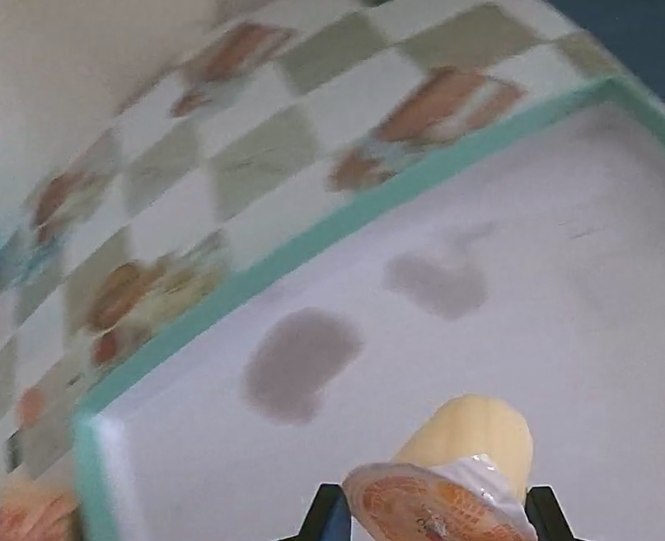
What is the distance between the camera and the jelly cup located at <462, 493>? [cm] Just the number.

8.4

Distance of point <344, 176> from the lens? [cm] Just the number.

24.8

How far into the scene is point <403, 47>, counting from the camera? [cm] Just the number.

28.0

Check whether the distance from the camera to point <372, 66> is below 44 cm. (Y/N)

Y

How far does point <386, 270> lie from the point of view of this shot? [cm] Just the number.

21.2

